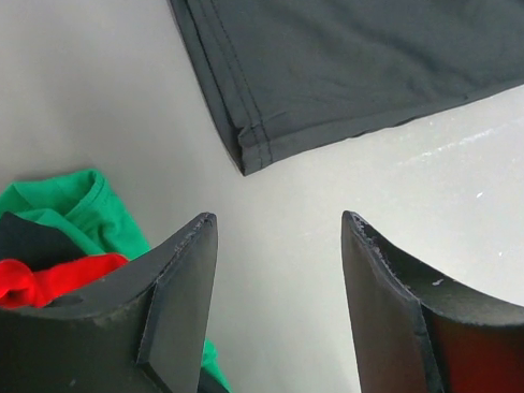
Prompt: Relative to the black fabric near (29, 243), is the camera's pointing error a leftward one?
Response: no

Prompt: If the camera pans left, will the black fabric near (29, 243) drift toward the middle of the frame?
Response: yes

